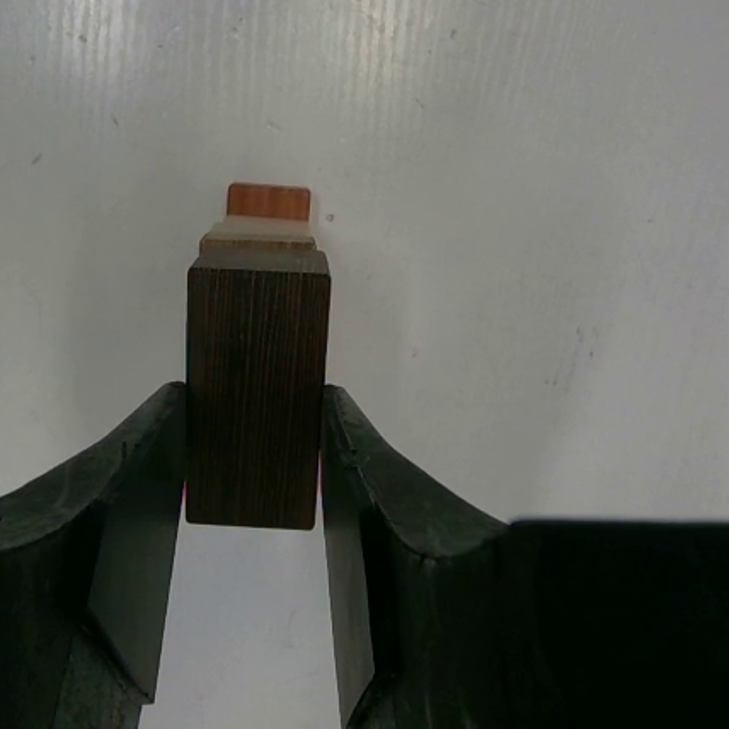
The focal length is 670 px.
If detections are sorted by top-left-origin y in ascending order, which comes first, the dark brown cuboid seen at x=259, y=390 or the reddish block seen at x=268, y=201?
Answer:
the reddish block
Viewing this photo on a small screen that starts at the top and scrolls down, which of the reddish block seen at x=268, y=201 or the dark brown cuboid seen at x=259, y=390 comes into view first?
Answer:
the reddish block
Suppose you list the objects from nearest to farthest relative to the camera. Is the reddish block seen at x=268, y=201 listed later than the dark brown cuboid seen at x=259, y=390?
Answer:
yes
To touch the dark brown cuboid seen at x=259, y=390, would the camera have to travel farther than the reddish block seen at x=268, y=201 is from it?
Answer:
no
